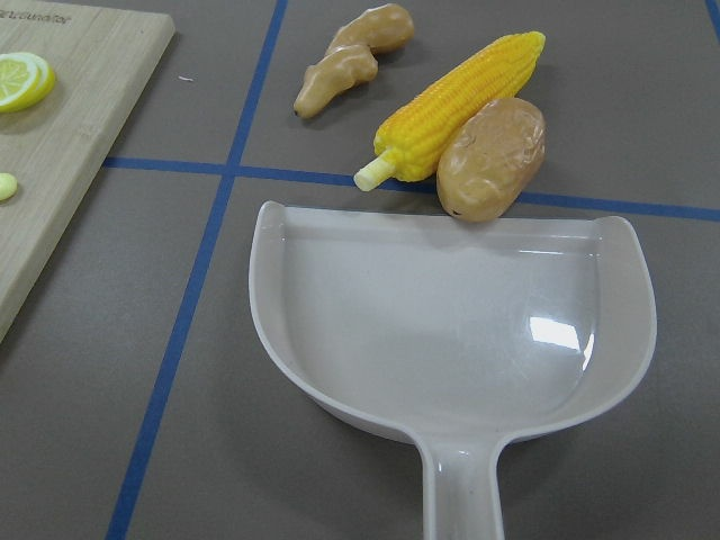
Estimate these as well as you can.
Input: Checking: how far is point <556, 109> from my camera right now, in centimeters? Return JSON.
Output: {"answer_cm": 41.1}
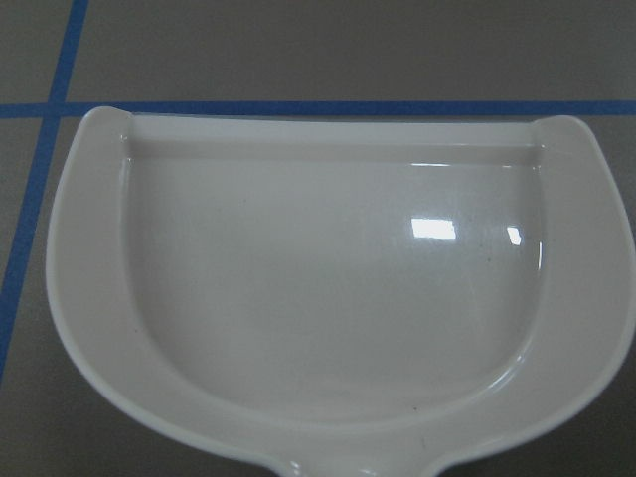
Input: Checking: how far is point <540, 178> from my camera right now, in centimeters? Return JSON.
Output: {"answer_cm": 24.1}
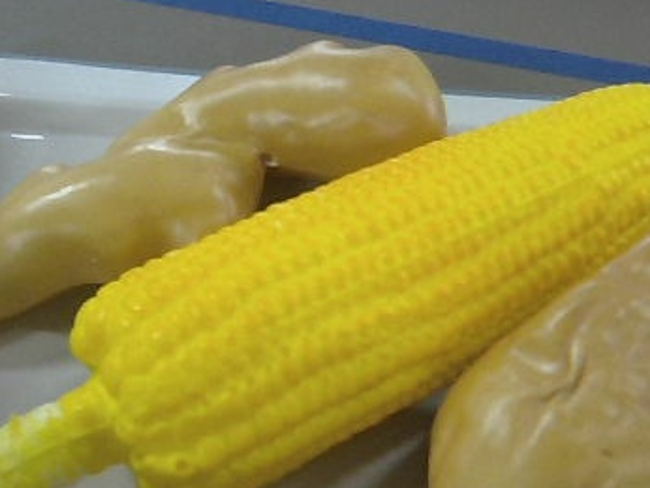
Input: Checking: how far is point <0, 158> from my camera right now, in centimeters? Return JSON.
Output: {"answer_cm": 23.6}
